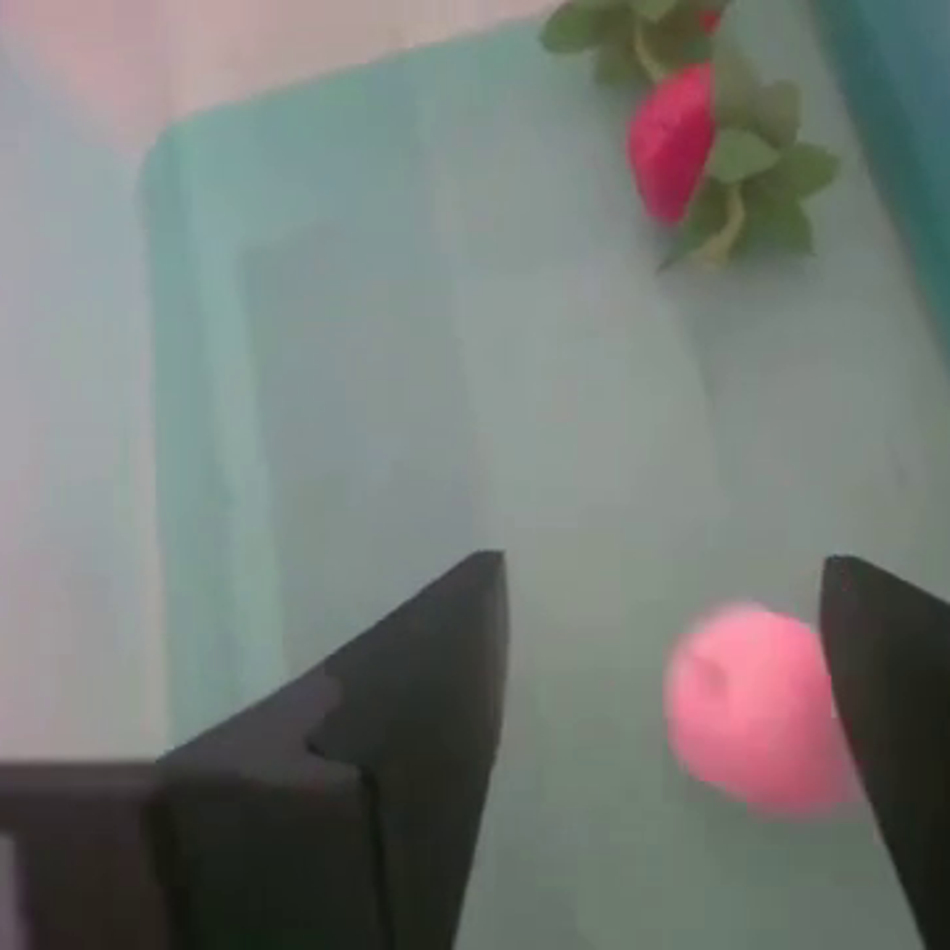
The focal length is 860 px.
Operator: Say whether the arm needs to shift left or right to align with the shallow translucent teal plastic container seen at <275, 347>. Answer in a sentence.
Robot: In this image, the shallow translucent teal plastic container seen at <275, 347> sits on the gripper's left.
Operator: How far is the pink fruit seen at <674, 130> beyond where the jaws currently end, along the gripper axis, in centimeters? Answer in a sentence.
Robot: Measured along the approach axis, the fingertips are short of the pink fruit seen at <674, 130> by 8.5 centimeters.
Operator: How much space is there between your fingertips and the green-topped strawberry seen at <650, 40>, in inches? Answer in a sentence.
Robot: The gap between the jaw tips and the green-topped strawberry seen at <650, 40> is about 5.3 inches.
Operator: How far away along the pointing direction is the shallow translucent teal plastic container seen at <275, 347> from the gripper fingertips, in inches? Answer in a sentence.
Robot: The forward offset of the shallow translucent teal plastic container seen at <275, 347> from the gripper's fingertips along the tool axis is 3.7 inches.
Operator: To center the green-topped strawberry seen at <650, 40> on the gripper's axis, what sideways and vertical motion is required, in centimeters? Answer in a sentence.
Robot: To line the gripper up with the green-topped strawberry seen at <650, 40> in its own frame, it should move 0.6 centimeters right and 7.9 centimeters up.
